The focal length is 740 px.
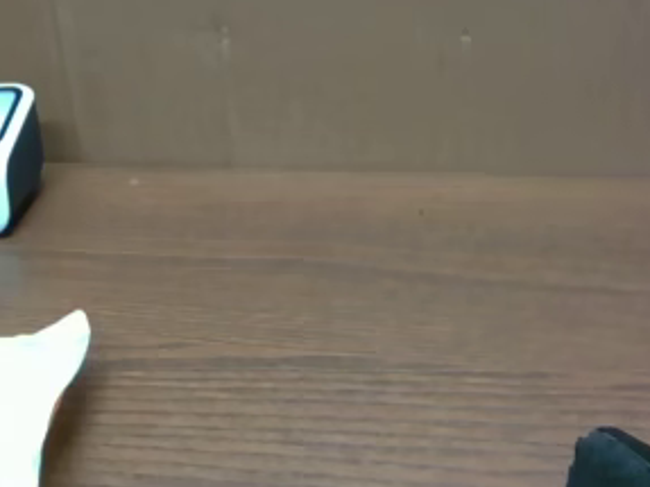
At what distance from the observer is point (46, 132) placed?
25.91 inches

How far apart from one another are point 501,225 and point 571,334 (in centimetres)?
13.0

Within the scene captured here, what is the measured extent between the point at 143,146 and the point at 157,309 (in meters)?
0.243

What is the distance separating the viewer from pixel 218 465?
0.344 m

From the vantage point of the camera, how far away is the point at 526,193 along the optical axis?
58.8 centimetres

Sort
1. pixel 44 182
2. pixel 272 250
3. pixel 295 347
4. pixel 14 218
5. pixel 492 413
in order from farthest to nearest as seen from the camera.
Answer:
pixel 44 182, pixel 14 218, pixel 272 250, pixel 295 347, pixel 492 413

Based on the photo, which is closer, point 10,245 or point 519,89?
point 10,245

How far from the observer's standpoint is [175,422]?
368 mm

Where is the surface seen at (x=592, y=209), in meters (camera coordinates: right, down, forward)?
(0.191, -0.026, 0.564)

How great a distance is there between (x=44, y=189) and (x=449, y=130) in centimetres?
34.6

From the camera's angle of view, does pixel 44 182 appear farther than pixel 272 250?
Yes

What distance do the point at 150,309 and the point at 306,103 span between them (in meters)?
0.243

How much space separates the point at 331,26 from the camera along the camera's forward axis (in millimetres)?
580

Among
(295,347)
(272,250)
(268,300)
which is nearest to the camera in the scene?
(295,347)

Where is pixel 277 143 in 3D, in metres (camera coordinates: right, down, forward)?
(-0.043, -0.087, 0.633)

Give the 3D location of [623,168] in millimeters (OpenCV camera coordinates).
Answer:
(231, -60, 607)

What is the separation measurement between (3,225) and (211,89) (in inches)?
8.17

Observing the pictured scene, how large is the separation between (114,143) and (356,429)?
398 mm

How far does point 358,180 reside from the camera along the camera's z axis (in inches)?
24.26

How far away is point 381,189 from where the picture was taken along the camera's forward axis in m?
0.598

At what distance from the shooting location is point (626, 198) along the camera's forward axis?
57.7 cm

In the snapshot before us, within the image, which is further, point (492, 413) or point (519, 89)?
point (519, 89)

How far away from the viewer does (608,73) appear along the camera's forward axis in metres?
0.573
